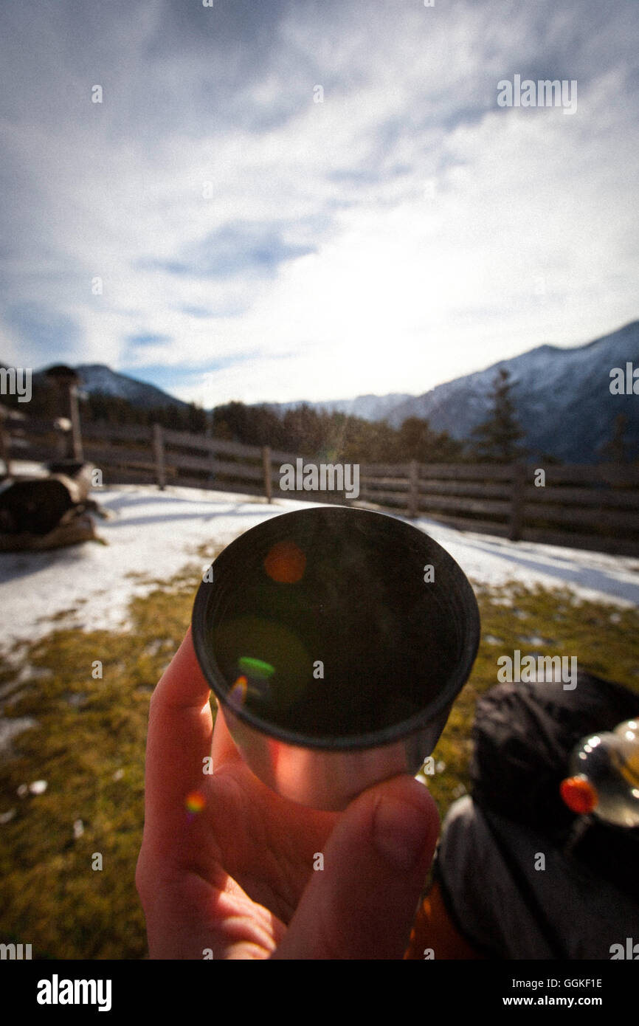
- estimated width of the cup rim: 7 cm.
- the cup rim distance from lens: 10 cm.
